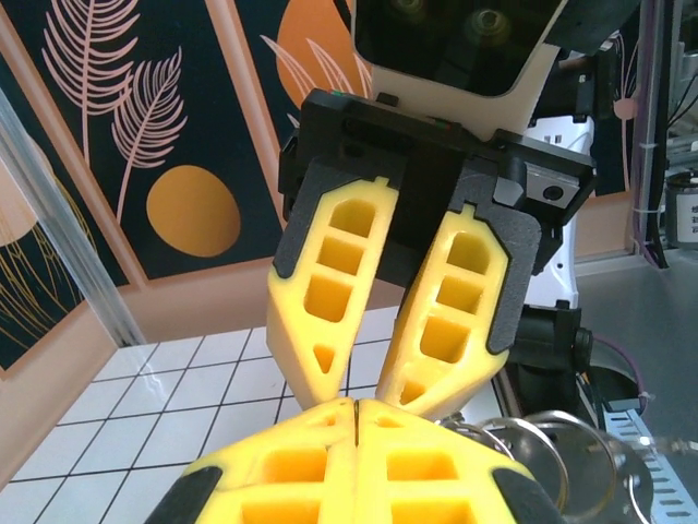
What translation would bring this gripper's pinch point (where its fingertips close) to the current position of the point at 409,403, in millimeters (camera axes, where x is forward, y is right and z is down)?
(7, 13, -2)

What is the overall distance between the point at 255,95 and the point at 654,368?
0.681 metres

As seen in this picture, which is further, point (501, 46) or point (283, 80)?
point (283, 80)

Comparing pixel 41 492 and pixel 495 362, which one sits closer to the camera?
pixel 495 362

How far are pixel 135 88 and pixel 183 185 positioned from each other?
0.170 m

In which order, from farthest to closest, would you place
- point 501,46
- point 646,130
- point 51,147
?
point 51,147
point 646,130
point 501,46

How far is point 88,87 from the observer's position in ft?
2.314

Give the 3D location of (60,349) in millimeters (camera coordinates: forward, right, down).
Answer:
(782, -524, 156)

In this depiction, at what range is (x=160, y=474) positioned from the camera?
1.856 feet

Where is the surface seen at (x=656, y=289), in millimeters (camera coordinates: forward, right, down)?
(648, 469, 39)

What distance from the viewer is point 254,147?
733 millimetres

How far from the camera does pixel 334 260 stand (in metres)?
0.117

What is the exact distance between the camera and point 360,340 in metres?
0.717

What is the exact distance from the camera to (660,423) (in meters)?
0.463

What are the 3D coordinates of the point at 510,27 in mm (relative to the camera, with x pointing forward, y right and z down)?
(98, 38, -54)

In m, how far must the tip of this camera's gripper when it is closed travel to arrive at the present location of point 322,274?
0.036

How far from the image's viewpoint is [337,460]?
0.067 meters

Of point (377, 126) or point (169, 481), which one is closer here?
point (377, 126)

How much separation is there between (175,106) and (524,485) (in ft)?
2.546

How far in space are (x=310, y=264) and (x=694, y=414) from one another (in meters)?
0.546

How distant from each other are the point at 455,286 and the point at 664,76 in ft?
2.254

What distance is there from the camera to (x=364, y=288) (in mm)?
109

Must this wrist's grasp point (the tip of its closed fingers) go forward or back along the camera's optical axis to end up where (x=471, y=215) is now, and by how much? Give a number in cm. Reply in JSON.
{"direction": "forward", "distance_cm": 2.7}

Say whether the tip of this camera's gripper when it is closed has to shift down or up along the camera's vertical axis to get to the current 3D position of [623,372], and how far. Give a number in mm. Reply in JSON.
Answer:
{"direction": "down", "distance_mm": 100}

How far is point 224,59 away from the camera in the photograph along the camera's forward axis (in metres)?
0.669

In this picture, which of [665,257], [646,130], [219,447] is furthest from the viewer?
[665,257]

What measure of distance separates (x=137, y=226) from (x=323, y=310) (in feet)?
2.657
